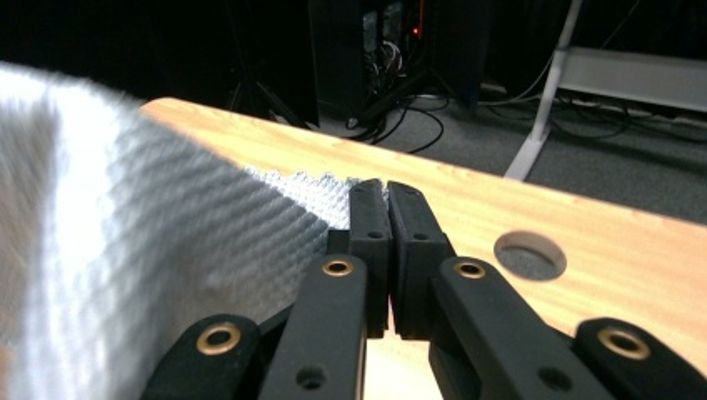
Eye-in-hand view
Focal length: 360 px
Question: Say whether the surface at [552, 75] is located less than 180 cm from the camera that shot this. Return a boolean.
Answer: True

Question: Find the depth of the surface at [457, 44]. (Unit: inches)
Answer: 57.4 in

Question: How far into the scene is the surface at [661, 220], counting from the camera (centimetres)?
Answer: 27.8 cm

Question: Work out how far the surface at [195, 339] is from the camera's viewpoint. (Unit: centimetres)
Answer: 5.6 cm

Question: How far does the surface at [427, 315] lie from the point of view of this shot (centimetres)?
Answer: 8.1 cm

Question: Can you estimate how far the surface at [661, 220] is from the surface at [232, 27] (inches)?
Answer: 52.1 in

